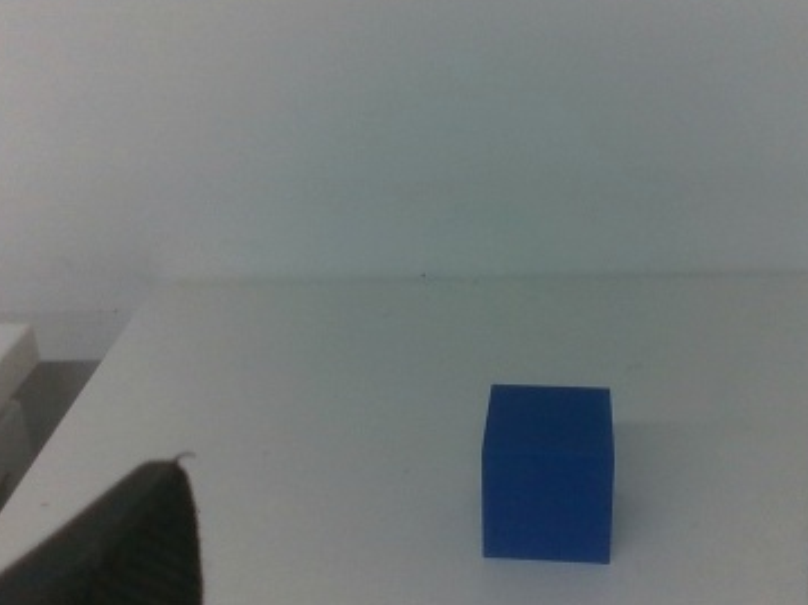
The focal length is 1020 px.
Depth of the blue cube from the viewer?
approx. 38.4 cm

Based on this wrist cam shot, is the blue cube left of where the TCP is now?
no

